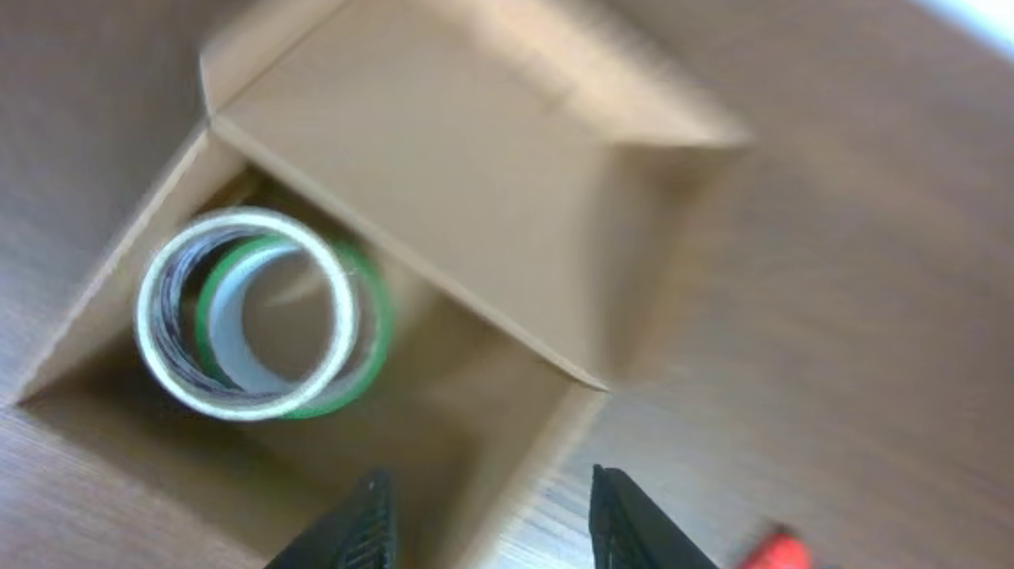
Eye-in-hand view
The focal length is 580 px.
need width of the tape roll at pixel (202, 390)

8.9 centimeters

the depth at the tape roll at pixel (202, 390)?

25.3 centimeters

